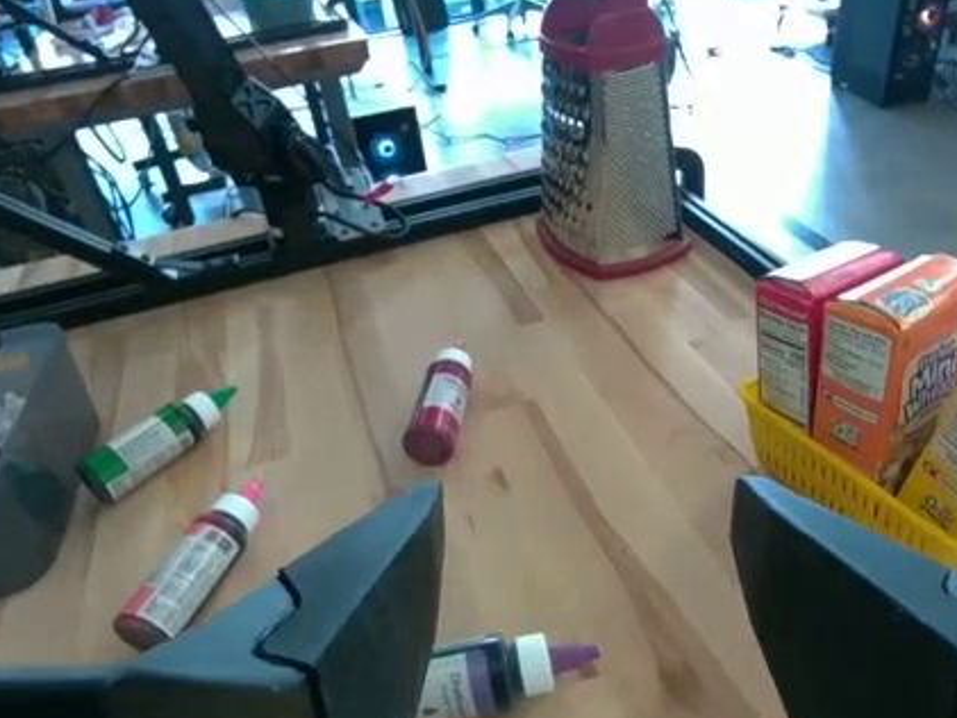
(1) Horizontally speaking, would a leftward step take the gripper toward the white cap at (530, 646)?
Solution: yep
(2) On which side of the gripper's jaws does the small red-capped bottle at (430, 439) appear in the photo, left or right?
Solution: left
